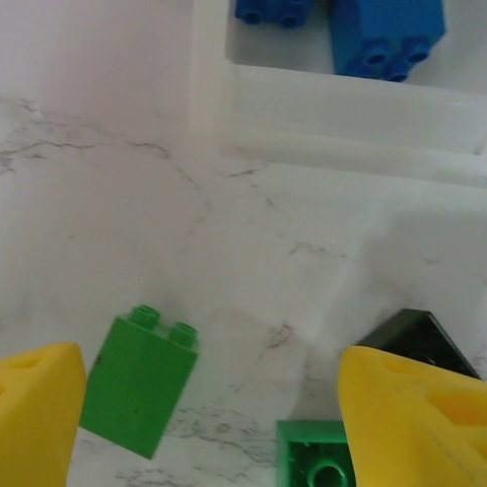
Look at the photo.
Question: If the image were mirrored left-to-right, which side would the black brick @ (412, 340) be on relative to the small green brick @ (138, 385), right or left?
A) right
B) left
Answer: B)

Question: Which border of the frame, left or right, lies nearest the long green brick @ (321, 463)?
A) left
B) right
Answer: B)

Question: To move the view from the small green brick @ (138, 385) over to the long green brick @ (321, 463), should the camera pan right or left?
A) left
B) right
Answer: B)

